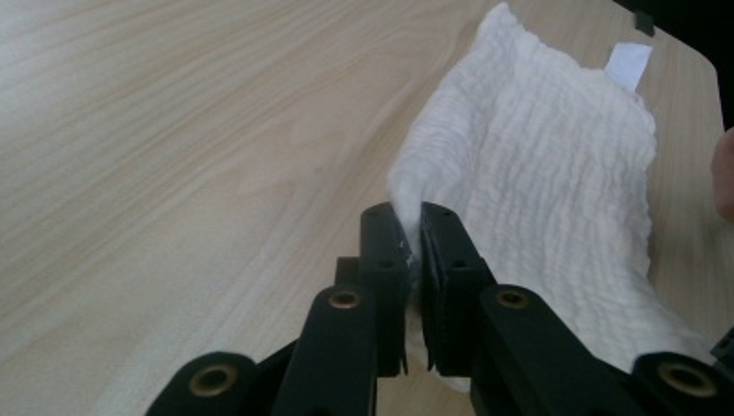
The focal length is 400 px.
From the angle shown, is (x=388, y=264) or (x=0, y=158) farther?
(x=0, y=158)

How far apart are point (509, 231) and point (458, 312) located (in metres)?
0.125

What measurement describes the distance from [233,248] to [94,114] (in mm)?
83

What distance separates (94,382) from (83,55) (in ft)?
0.467

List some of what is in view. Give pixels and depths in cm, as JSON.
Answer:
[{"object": "towel", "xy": [550, 175], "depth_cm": 22.0}]

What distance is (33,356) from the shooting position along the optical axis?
0.377ft

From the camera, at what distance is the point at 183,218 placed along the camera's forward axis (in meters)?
0.151

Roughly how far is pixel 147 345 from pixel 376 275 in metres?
0.090

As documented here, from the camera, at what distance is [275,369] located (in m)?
0.065

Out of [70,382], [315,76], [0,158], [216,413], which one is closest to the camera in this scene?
[216,413]

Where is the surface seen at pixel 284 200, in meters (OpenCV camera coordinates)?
(-0.035, -0.003, 0.169)

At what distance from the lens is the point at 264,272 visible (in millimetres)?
150

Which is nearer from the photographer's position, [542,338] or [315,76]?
[542,338]

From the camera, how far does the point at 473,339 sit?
0.256 ft

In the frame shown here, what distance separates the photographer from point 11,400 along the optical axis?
0.109m

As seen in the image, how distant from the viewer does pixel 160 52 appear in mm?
192

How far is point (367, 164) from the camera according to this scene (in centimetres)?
19.4

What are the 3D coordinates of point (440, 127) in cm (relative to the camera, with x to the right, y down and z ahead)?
(3.3, -3.6, 17.9)
